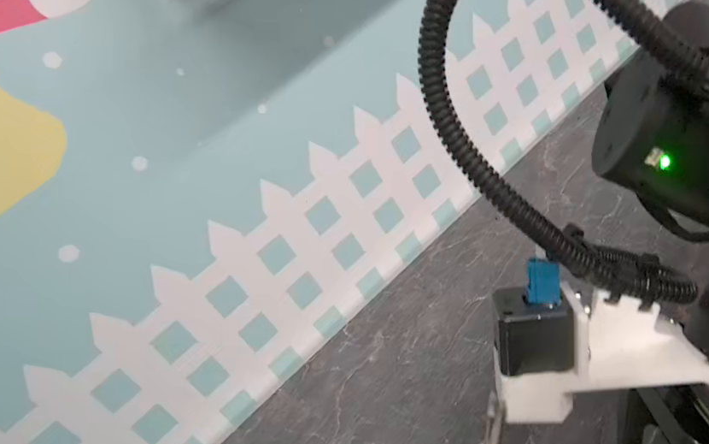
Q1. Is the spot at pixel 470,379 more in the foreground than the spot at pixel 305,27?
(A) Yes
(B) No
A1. (A) Yes

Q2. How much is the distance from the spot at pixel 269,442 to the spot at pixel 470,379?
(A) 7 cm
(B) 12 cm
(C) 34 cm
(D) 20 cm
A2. (D) 20 cm

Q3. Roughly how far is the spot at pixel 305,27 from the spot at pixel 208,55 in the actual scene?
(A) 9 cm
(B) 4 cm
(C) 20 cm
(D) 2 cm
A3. (A) 9 cm

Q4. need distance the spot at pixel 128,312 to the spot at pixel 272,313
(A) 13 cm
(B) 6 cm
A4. (A) 13 cm

